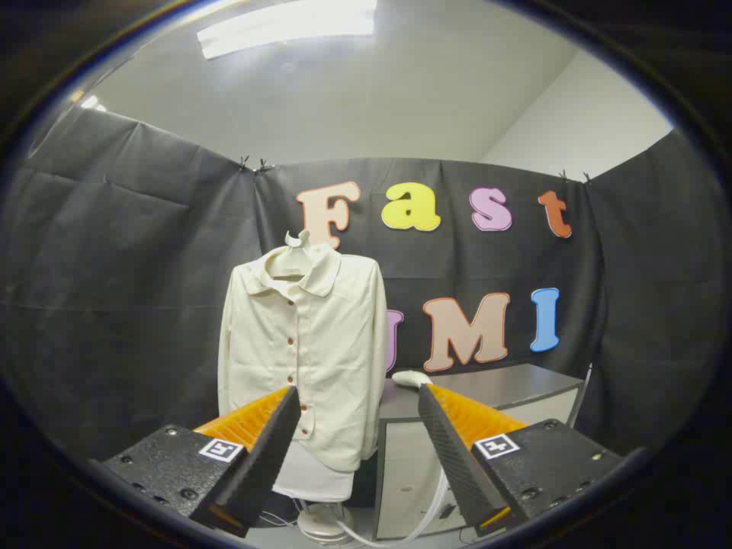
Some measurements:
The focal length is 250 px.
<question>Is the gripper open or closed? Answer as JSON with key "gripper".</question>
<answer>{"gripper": "open"}</answer>
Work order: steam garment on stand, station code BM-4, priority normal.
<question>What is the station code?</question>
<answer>The station code is BM-4.</answer>
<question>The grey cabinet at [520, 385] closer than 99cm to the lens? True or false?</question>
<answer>true</answer>
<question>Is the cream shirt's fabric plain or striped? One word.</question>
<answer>Plain</answer>
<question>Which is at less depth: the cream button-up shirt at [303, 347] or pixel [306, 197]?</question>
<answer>the cream button-up shirt at [303, 347]</answer>
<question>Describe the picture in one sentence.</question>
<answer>A gripper with orange and black jaws faces a cream button-up shirt hanging in front of a black backdrop with colourful letters, beside a grey and white cabinet.</answer>
